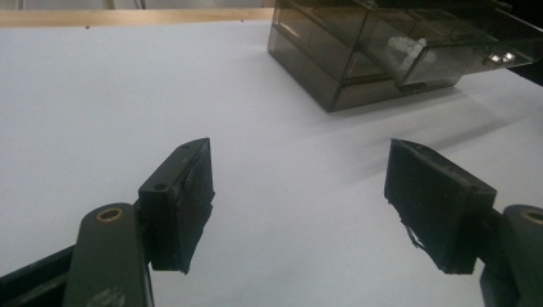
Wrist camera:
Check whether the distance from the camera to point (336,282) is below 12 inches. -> yes
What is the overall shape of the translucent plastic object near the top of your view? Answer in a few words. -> Boxy, with straight edges
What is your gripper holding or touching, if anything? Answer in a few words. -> Nothing between the fingers
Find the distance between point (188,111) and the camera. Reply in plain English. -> 10 inches or so.
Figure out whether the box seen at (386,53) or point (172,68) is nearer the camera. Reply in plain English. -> The box seen at (386,53) is closer.
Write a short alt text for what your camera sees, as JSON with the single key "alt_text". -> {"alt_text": "Two black gripper fingers above a white surface, with a smoky see-through plastic container with an open drawer behind them"}
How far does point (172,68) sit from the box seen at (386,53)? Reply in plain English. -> Somewhere around 8 inches.
